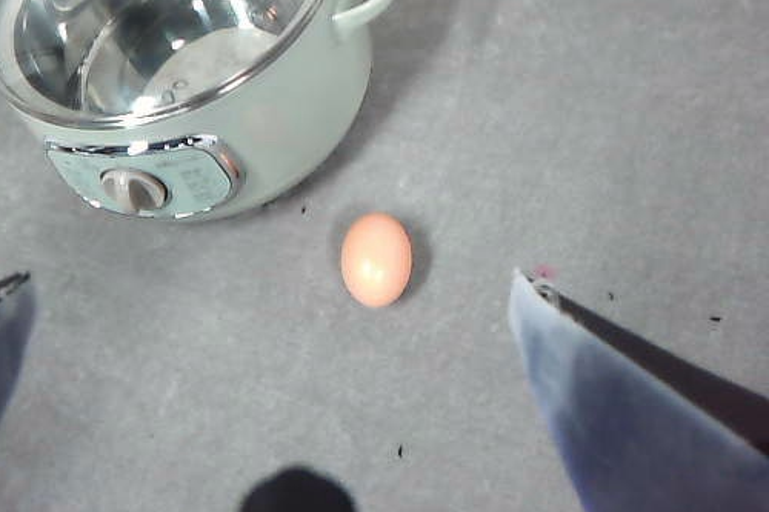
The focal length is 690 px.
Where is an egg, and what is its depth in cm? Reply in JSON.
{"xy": [377, 256], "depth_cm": 40.8}
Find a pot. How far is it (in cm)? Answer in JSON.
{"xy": [169, 28], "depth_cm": 55.0}
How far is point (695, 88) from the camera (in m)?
0.46
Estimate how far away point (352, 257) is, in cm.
41.3
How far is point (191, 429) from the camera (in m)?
0.42
